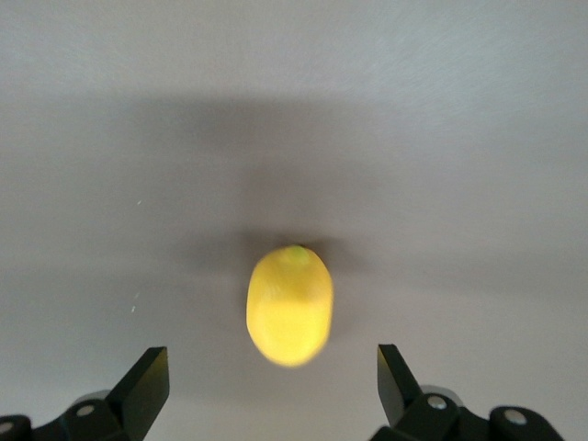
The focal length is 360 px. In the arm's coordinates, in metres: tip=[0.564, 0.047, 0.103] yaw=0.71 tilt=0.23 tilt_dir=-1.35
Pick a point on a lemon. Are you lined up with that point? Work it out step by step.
Lemon: pixel (290, 284)
Spot straight below the gripper: (290, 280)
Error right in the image ≈ 0.000 m
Error up in the image ≈ -0.003 m
Image right, in the arm's axes = (cos(yaw), sin(yaw)) = (cos(0.71), sin(0.71)) = (0.758, 0.652)
Image up, in the arm's axes = (-sin(yaw), cos(yaw)) = (-0.652, 0.758)
Move = error right × image right + error up × image up = 0.000 × (0.758, 0.652) + (-0.003) × (-0.652, 0.758) = (0.002, -0.002) m
Goal = tip + move = (0.564, 0.047) + (0.002, -0.002) = (0.566, 0.045) m
Length of the move = √(0.002² + (-0.002)²) = 0.003 m
Lined up (within 0.02 m)? 0.003 < 0.02, so yes
